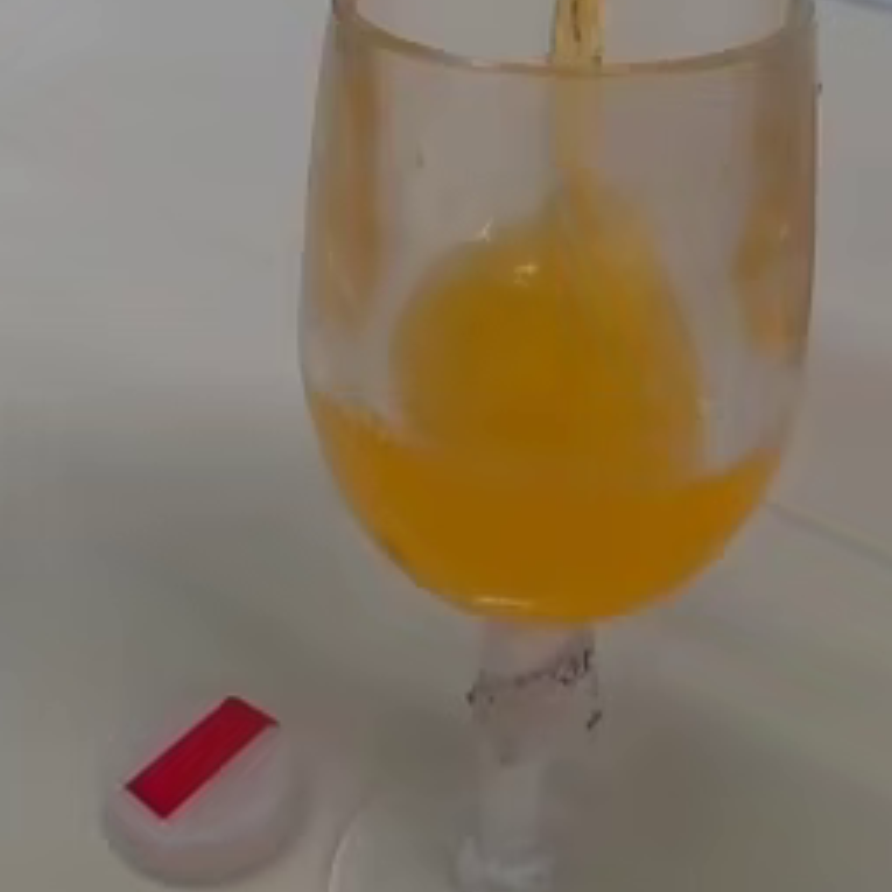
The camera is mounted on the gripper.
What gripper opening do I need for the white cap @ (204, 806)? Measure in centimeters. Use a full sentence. The white cap @ (204, 806) has a width of 3.7 cm.
